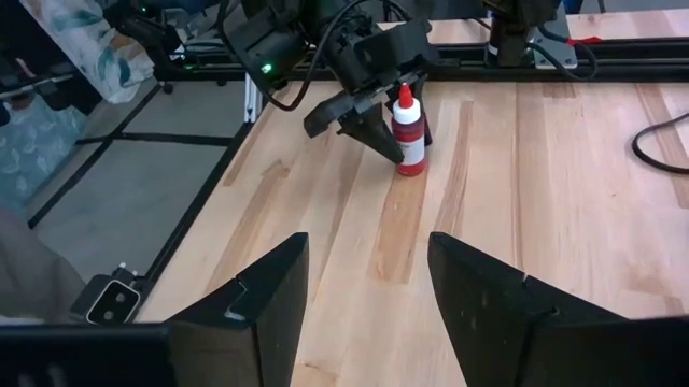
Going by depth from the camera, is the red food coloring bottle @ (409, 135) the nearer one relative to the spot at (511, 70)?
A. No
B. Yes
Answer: B
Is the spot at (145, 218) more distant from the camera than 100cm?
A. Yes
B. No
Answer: A
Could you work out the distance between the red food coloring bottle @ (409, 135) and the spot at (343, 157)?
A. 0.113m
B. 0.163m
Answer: A
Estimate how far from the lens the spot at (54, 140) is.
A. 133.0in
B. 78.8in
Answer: B
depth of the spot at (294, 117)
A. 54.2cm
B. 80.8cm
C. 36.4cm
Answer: A
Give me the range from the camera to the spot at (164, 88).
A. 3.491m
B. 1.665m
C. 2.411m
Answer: C
